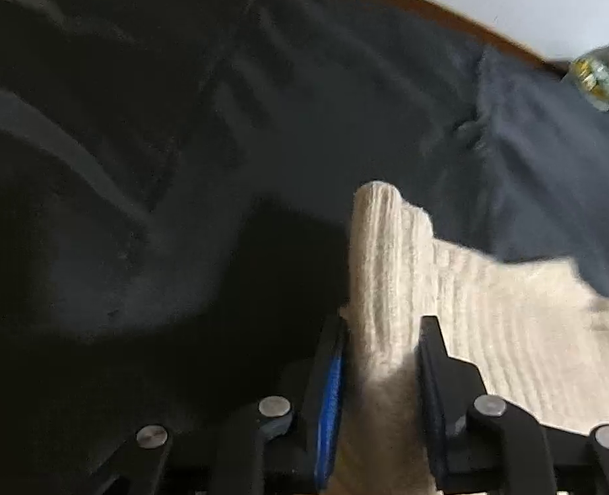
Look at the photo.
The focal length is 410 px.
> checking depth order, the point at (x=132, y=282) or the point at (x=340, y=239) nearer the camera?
the point at (x=132, y=282)
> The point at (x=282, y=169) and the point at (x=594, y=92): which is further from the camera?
the point at (x=594, y=92)
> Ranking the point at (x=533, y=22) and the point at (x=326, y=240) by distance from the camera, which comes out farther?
the point at (x=533, y=22)
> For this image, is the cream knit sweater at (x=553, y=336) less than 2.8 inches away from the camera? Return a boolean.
false
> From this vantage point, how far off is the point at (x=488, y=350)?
5.7 inches
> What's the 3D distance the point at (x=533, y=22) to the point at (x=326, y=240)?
59.7 inches
